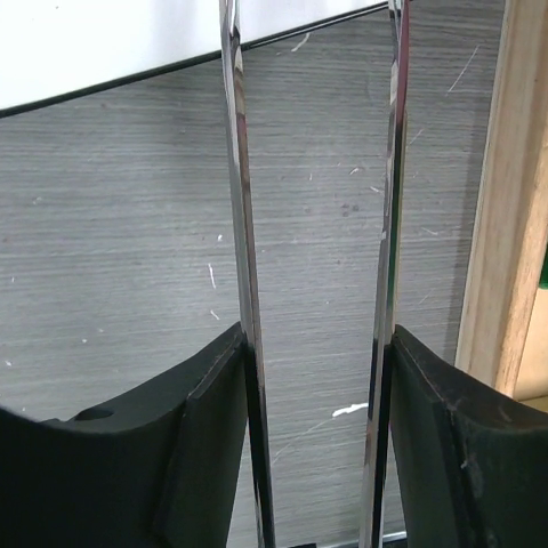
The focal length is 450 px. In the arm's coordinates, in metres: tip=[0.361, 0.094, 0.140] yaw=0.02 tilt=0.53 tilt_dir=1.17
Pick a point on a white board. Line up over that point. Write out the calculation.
White board: pixel (35, 51)
Spot straight below the gripper: (271, 228)
Offset right in the picture ≈ -0.098 m
Offset up in the picture ≈ 0.091 m
Picture right, in the arm's axes = (cos(yaw), sin(yaw)) = (cos(0.02), sin(0.02)) = (1.000, 0.020)
Picture up, in the arm's axes = (-sin(yaw), cos(yaw)) = (-0.020, 1.000)
Move = offset right * picture right + offset up * picture up = -0.098 * (1.000, 0.020) + 0.091 * (-0.020, 1.000) = (-0.100, 0.089) m
Target = tip + move = (0.361, 0.094) + (-0.100, 0.089) = (0.261, 0.183) m
Length of the move = sqrt((-0.100)^2 + 0.089^2) = 0.134 m
Lined up before the move (within 0.02 m)? 0.134 >= 0.02, so no
